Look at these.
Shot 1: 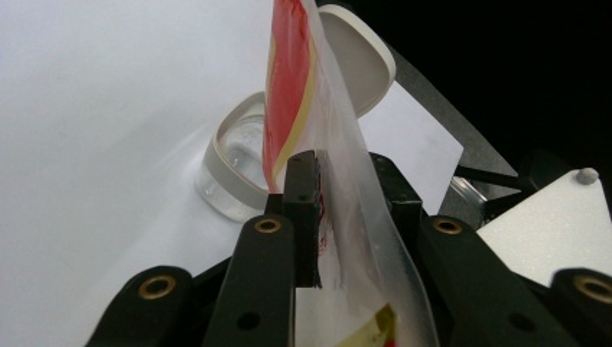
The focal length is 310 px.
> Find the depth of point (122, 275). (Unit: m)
That's 0.248 m.
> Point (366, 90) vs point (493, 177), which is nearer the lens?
That would be point (366, 90).
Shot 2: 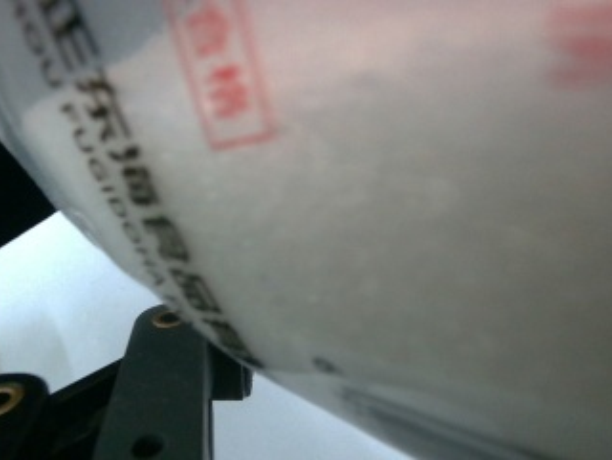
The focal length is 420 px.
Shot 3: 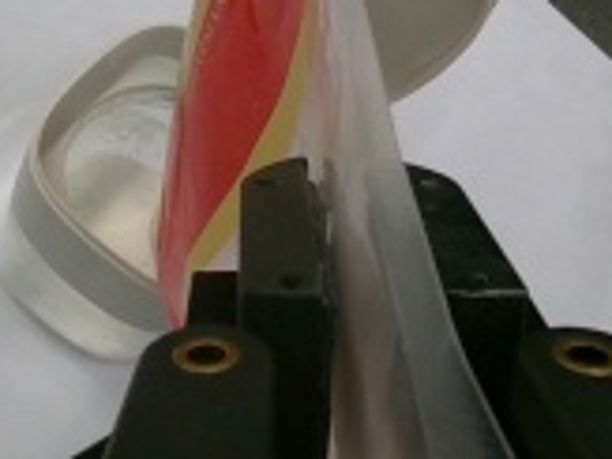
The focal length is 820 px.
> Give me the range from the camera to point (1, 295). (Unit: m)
About 0.292 m.
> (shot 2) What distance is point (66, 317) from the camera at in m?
Looks like 0.267 m.
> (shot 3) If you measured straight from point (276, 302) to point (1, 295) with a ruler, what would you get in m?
They're about 0.234 m apart.
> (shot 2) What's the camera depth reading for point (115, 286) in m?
It's roughly 0.273 m from the lens.
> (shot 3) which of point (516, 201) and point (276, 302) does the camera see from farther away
It would be point (516, 201).
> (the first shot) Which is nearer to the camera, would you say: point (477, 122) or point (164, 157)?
Point (164, 157) is closer.
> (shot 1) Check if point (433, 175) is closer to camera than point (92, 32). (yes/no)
No.
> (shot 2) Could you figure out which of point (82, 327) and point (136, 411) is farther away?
Point (82, 327) sits farther back.
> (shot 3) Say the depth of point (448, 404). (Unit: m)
Point (448, 404) sits about 0.078 m away.
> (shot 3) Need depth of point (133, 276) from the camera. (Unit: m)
It's roughly 0.208 m from the lens.
